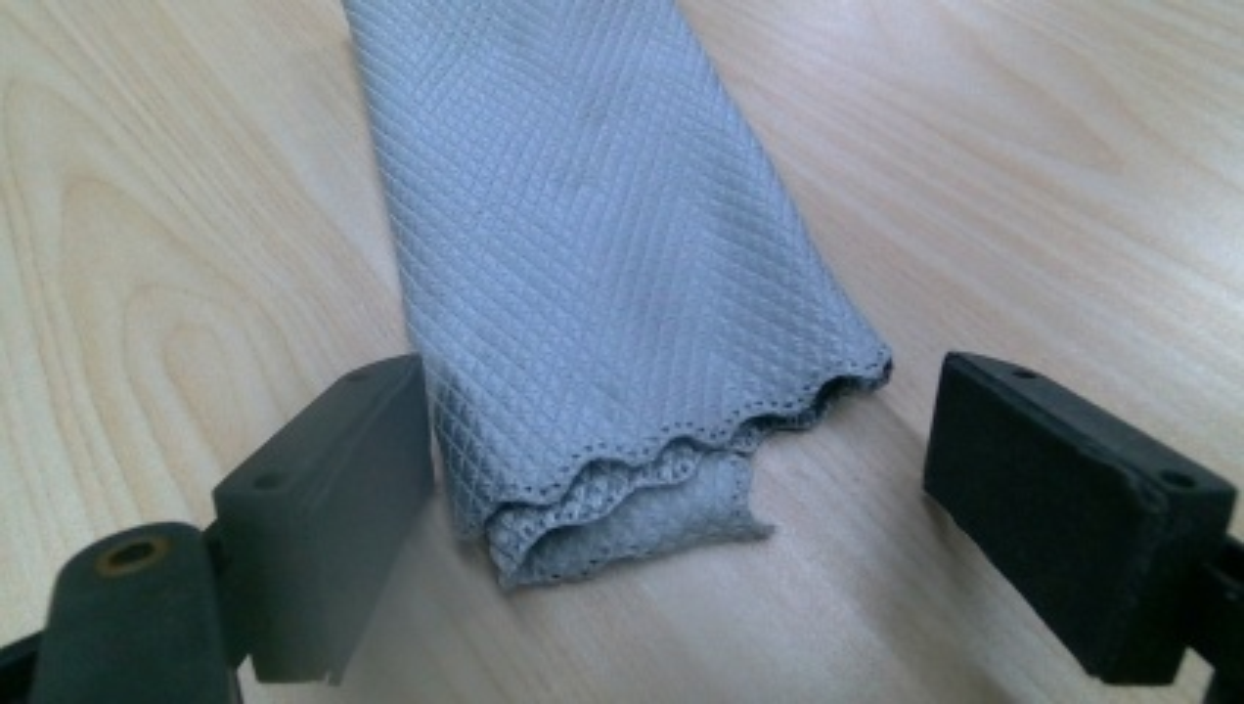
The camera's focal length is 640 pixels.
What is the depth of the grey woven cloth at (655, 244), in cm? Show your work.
Physical size ≈ 7.1 cm
Opposite edges: (407, 302), (793, 213)
Size in pixels = √((793 - 407)² + (302 - 213)²) = 396 px
Distance from the camera = focal length · physical size / size in pixels = 640 · 7.1 / 396 = 11.5 cm
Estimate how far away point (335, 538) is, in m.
0.063
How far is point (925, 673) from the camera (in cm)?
8.8
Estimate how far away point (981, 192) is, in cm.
13.0
